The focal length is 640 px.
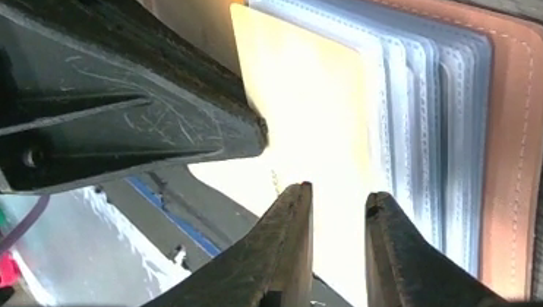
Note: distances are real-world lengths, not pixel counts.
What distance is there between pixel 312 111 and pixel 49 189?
0.290ft

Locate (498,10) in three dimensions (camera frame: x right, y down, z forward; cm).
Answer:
(4.7, -2.9, 12.4)

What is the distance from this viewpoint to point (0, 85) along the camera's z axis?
19.2cm

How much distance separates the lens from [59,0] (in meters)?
0.178

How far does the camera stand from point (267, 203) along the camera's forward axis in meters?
0.222

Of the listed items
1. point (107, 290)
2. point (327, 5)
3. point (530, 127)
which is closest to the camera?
point (530, 127)

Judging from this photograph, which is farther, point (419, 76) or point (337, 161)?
point (337, 161)

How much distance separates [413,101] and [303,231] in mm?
41

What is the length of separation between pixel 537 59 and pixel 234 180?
0.135 meters

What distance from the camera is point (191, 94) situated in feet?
0.600

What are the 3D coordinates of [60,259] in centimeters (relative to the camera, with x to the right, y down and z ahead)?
(-19.5, 9.9, 62.8)

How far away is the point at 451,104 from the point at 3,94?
13.1cm

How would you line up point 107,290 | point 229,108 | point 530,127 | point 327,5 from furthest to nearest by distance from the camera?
1. point 107,290
2. point 229,108
3. point 327,5
4. point 530,127

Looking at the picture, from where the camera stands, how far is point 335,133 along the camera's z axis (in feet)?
0.544

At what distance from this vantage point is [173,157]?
19.8cm

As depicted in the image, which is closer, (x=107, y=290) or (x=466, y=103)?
(x=466, y=103)

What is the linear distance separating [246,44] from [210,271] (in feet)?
0.321

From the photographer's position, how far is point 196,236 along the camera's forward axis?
318 millimetres

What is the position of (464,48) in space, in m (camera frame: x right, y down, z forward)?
(0.039, -0.021, 0.124)

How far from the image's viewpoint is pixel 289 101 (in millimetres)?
176

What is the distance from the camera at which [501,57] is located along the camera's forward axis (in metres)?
0.126

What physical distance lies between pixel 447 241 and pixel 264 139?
0.206ft

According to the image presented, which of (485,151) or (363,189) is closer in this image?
(485,151)
